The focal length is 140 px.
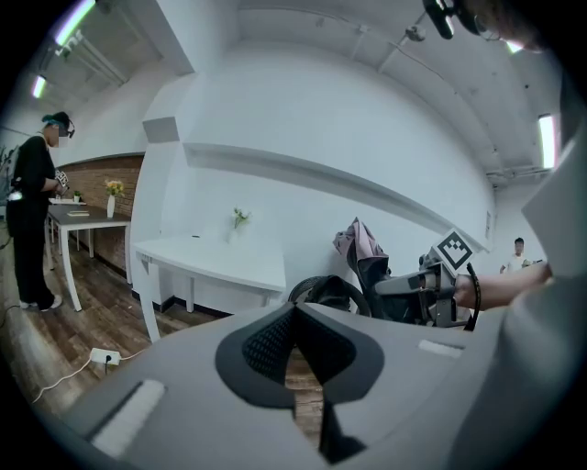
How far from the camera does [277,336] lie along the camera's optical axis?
77mm

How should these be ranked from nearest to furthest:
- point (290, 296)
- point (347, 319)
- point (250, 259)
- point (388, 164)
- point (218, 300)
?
point (347, 319) < point (250, 259) < point (290, 296) < point (388, 164) < point (218, 300)

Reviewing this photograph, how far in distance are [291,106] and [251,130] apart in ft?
1.272

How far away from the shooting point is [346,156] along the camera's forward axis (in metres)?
0.937

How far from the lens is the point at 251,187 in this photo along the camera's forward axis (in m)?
1.045

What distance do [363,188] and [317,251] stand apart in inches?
27.37

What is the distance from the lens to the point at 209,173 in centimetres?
100.1

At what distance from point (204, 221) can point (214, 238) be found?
15.9 centimetres

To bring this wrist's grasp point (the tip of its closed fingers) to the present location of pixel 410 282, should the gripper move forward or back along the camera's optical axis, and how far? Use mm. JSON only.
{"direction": "forward", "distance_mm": 67}

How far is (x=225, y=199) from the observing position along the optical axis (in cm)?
103.3

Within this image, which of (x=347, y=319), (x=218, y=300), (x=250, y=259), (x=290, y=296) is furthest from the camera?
(x=218, y=300)

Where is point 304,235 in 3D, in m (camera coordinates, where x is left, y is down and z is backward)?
(-0.084, 0.010, -1.117)

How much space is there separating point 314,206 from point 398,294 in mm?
973

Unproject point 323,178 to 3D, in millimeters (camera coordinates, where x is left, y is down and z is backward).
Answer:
(-246, -462, -1089)

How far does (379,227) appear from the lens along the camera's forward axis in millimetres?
1176

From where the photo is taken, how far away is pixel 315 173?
1.079 meters

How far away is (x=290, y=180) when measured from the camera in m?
1.066

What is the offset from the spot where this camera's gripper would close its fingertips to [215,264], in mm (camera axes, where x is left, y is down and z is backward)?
(351, 82, -449)

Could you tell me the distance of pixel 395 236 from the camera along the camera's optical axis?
1205mm

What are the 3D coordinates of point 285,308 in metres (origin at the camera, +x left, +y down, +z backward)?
(0.006, 0.055, -0.095)

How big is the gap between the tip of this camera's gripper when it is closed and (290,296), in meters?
0.855

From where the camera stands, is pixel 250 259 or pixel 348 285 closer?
pixel 250 259

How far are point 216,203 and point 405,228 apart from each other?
1.810m

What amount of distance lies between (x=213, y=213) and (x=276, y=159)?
0.667 meters

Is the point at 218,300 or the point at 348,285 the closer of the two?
the point at 348,285

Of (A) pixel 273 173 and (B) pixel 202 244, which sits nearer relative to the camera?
(B) pixel 202 244

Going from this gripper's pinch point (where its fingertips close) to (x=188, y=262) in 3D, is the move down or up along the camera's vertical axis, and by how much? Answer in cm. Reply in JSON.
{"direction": "down", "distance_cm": 6.4}
